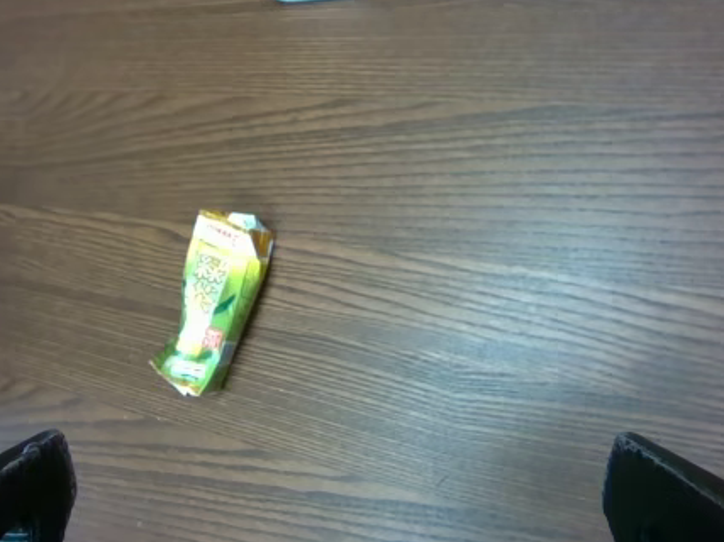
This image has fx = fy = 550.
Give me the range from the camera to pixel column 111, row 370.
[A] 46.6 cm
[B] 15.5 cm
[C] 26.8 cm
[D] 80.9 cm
[A]
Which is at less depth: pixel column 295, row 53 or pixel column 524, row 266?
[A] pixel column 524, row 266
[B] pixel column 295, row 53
[A]
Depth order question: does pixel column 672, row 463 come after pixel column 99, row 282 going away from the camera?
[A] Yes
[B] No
[B]
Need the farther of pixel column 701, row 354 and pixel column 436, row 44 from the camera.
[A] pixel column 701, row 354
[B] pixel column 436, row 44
[B]
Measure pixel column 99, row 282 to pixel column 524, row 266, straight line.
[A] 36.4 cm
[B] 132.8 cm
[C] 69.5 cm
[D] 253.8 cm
[A]
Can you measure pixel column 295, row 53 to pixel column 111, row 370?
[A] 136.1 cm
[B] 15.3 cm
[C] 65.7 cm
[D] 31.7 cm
[D]
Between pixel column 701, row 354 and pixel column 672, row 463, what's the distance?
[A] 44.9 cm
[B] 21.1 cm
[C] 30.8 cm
[C]
